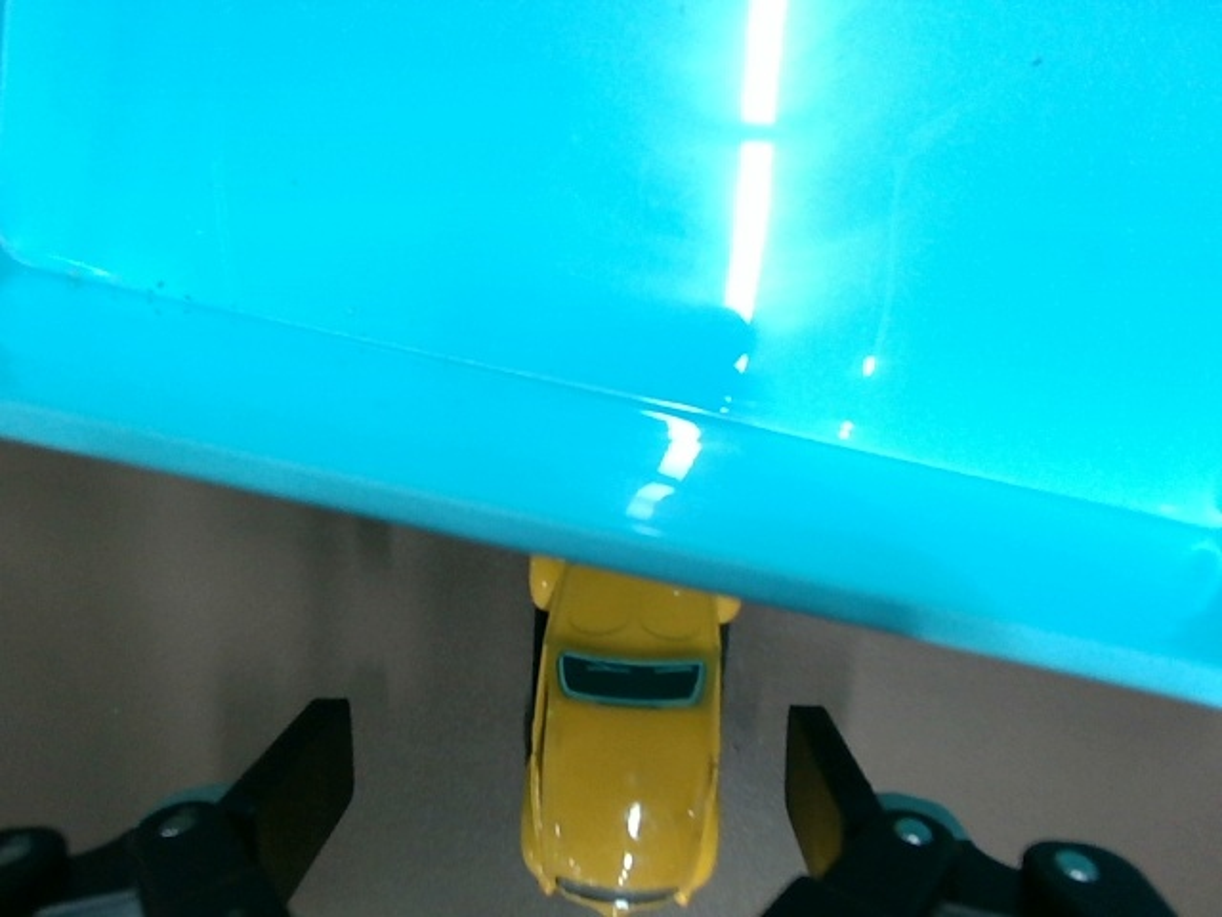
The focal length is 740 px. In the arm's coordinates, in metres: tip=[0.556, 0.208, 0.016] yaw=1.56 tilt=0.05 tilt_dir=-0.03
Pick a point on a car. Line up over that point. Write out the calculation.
Car: at (631, 648)
Going straight down, the gripper lands at: (570, 746)
Gap right in the image ≈ 0.014 m
Gap up in the image ≈ 0.025 m
Image right, in the arm's axes = (cos(yaw), sin(yaw)) = (cos(1.56), sin(1.56)) = (0.011, 1.000)
Image up, in the arm's axes = (-sin(yaw), cos(yaw)) = (-1.000, 0.011)
Move = gap right × image right + gap up × image up = 0.014 × (0.011, 1.000) + 0.025 × (-1.000, 0.011) = (-0.025, 0.014) m
Goal = tip + move = (0.556, 0.208) + (-0.025, 0.014) = (0.531, 0.222) m
Length of the move = √((-0.025)² + 0.014²) = 0.029 m
Lined up already (within 0.02 m)? 0.029 ≥ 0.02, so no
